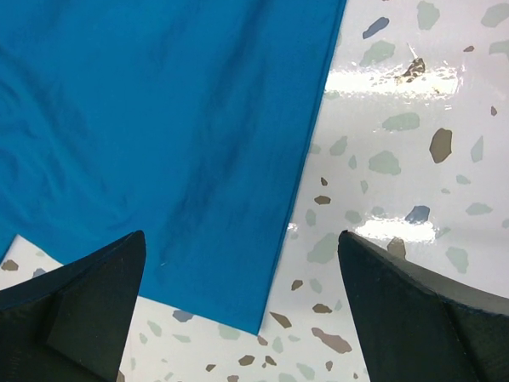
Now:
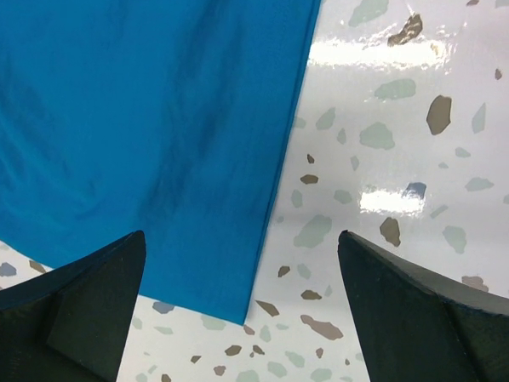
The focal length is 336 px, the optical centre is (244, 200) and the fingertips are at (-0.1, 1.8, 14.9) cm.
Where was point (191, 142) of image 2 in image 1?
[216, 163]
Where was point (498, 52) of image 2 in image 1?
[493, 92]
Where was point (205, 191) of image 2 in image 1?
[227, 207]
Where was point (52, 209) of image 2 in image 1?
[87, 220]
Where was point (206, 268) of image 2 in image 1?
[225, 280]
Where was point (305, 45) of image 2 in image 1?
[321, 82]
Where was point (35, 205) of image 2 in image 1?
[72, 216]
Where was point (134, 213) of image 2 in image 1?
[162, 226]
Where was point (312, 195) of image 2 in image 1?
[325, 214]
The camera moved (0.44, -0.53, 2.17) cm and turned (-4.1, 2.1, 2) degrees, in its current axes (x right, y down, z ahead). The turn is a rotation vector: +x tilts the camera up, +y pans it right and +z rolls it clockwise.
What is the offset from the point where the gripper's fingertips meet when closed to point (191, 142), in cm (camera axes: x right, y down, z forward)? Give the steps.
In image 1: (216, 163)
Lens distortion: small, but the parallax is too slight for a reliable depth
Estimated depth ≈ 20.9 cm
Right of the camera = (x - centre x) × depth / focal length = (191 - 244) × 20.9 / 336 = -3.3 cm
Down from the camera = (y - centre y) × depth / focal length = (142 - 200) × 20.9 / 336 = -3.6 cm
From the fingertips = (right, down, depth) - fingertips = (-3.3, -3.6, 20.9) - (-0.1, 1.8, 14.9) = (-3.2, -5.4, 6.0) cm
Between the fingers? no
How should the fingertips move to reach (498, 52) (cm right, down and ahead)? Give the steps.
In image 1: (493, 92)
Lens distortion: small, but the parallax is too slight for a reliable depth
Estimated depth ≈ 16.7 cm
Right of the camera ≈ 12.8 cm
Down from the camera ≈ -7.5 cm
From the fingertips = (right, down, depth) - fingertips = (12.8, -7.5, 16.7) - (-0.1, 1.8, 14.9) = (12.9, -9.3, 1.8) cm
Between the fingers? no
